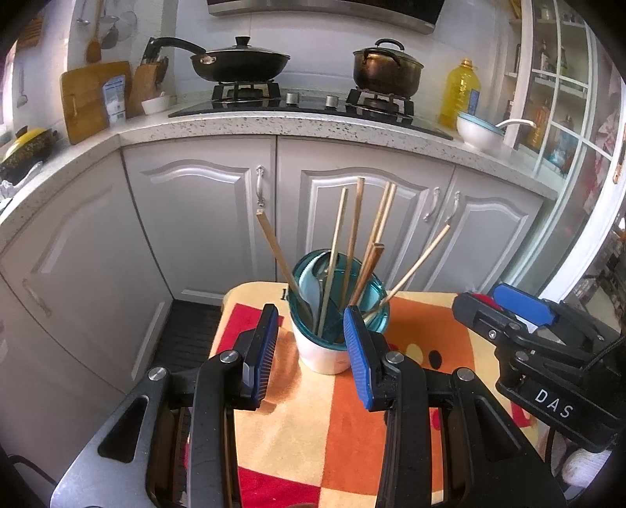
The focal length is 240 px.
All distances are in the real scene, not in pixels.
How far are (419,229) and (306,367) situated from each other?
0.501 meters

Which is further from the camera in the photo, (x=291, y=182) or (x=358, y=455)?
(x=291, y=182)

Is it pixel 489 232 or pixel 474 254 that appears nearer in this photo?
pixel 489 232

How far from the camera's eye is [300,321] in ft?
0.826

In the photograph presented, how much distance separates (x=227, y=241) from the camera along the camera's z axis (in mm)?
680

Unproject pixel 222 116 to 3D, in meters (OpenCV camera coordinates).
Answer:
(-0.187, -0.298, 0.430)

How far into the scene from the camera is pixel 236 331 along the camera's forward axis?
0.358m

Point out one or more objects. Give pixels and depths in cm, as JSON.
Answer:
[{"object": "wok", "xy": [239, 63], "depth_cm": 48.0}, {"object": "bowl", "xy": [477, 133], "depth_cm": 45.2}, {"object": "white cup", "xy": [325, 352], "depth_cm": 24.4}, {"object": "pale blue spoon", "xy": [311, 281], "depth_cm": 28.9}]

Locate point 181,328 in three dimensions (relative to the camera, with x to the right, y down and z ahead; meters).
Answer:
(-0.507, 0.290, 0.826)

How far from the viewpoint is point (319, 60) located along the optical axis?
753mm

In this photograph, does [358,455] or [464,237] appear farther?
[464,237]

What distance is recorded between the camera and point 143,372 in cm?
62.2

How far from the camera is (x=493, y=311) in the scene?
0.344 ft

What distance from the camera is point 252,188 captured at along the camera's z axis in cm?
56.3

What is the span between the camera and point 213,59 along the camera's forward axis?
445 millimetres

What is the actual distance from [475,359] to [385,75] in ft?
2.431

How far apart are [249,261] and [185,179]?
316 mm

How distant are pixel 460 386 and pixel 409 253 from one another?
2.260 feet
